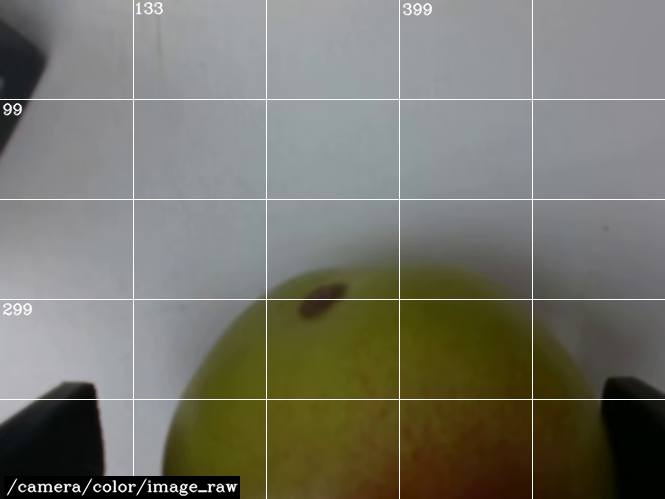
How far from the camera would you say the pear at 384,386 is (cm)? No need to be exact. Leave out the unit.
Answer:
9
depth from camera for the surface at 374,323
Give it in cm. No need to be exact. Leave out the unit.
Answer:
9
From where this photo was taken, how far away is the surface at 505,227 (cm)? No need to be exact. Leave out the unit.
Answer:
13
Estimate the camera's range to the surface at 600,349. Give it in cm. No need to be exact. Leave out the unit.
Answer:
14
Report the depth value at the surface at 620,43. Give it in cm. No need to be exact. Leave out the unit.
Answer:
13
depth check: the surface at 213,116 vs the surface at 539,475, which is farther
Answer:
surface at 213,116
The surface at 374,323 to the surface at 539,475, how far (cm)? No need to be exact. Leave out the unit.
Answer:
3
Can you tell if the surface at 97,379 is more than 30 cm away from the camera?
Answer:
No
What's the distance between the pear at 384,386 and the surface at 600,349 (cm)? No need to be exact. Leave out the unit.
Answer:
7
